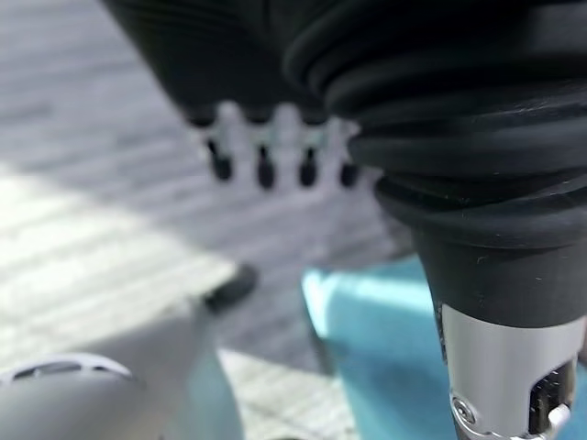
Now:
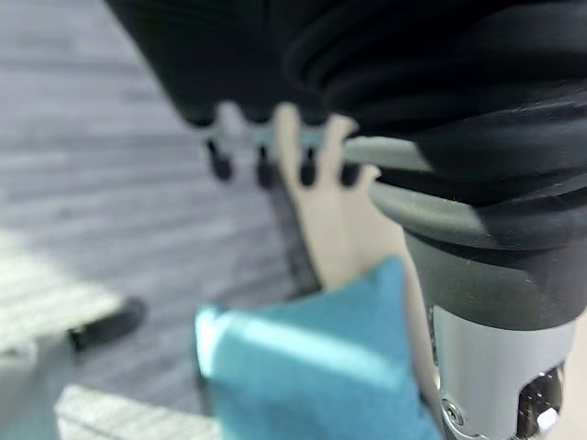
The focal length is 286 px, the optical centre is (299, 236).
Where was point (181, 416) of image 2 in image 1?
[301, 373]
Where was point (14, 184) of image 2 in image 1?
[136, 173]
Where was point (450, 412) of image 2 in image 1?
on the gripper
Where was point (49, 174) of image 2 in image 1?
[162, 161]
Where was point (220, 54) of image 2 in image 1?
on the gripper
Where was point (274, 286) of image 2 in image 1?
[372, 249]
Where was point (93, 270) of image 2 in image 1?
[208, 242]
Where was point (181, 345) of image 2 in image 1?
[292, 306]
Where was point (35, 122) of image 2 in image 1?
[143, 116]
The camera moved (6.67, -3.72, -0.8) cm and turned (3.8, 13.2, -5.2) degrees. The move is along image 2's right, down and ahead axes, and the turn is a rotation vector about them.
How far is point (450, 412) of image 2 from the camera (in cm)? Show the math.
Match in image 1: it moves with the camera, so can't triangulate
Depth by eye ≈ 10.7 cm
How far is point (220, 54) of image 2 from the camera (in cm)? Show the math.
Match in image 1: it moves with the camera, so can't triangulate
Depth by eye ≈ 7.6 cm
